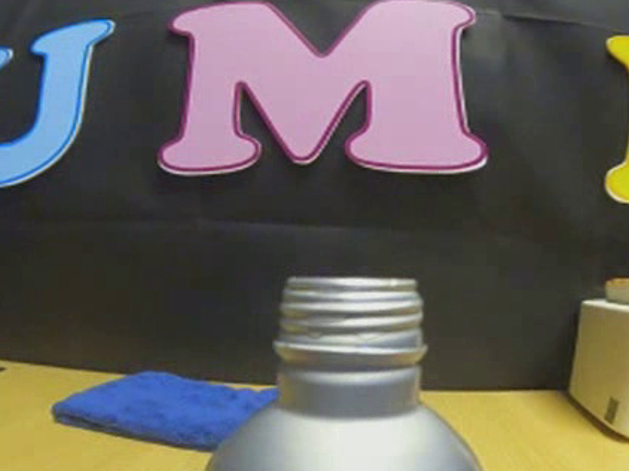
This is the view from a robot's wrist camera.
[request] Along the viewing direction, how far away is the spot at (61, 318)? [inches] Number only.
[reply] 22.9
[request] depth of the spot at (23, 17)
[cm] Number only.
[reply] 54.4
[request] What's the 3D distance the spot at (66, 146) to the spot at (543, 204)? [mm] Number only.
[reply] 599
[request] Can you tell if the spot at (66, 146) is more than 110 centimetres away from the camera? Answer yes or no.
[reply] No.
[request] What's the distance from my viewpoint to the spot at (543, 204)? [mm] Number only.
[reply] 519
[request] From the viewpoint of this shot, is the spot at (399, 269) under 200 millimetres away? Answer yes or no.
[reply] No.
